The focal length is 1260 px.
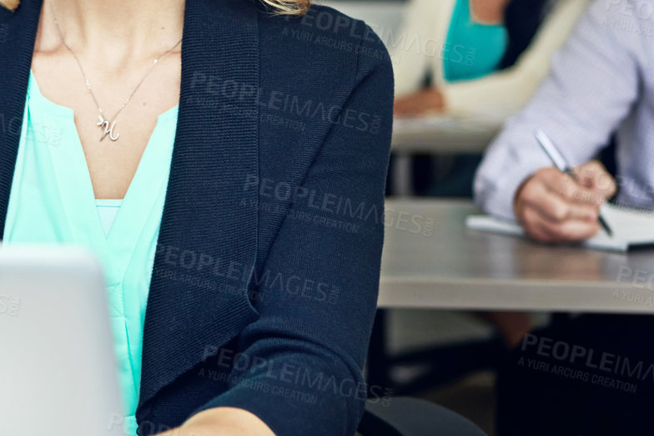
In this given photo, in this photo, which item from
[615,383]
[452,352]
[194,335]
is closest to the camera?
[194,335]

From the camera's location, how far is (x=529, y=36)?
12.8 ft

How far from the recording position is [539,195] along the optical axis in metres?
1.86

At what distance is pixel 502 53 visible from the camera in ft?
12.9

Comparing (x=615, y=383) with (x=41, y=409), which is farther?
(x=615, y=383)

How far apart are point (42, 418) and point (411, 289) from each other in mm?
1084

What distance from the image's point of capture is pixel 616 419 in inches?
78.8

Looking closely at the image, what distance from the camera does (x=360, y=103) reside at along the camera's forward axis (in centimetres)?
128

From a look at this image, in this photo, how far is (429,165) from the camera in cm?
387

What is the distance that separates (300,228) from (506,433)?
1.04m

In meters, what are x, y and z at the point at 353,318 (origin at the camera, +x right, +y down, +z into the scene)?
(0.02, 0.09, 1.16)

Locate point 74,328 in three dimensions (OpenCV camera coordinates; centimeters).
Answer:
(-11, 5, 57)

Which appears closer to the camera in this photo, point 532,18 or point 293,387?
point 293,387

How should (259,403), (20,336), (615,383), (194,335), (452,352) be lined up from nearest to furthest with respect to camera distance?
(20,336) < (259,403) < (194,335) < (615,383) < (452,352)

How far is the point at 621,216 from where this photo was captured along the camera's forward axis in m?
1.96

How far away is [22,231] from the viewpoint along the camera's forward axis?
4.17 feet

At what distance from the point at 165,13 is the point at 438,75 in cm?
281

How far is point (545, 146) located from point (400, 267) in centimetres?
33

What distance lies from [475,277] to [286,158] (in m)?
0.49

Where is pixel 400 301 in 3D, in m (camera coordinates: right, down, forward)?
(0.10, 0.11, 1.65)

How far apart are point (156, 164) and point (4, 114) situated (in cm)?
16

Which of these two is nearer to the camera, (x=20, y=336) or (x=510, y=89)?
(x=20, y=336)

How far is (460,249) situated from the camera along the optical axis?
182cm
